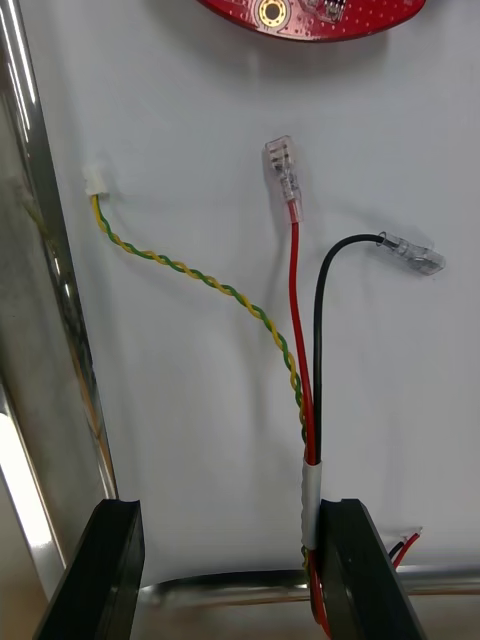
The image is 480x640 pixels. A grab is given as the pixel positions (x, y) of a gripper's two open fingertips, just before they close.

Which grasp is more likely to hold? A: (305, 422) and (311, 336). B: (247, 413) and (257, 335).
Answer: A

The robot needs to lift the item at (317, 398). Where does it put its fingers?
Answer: [[244, 413], [361, 341]]

